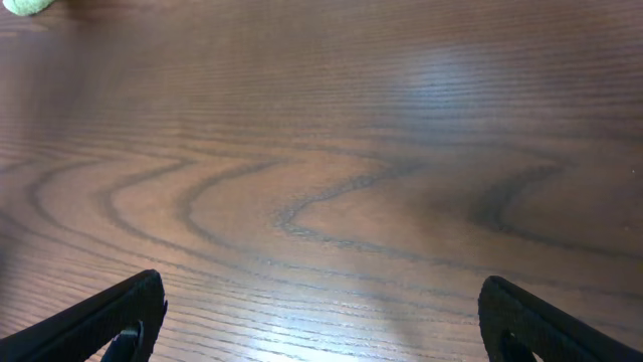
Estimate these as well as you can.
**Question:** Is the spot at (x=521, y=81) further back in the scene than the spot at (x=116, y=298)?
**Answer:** Yes.

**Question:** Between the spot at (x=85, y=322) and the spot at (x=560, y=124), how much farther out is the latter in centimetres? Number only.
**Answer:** 13.6

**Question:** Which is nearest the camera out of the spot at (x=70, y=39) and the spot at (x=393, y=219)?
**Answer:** spot at (x=393, y=219)

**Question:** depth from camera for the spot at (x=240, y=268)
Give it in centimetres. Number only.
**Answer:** 24.5

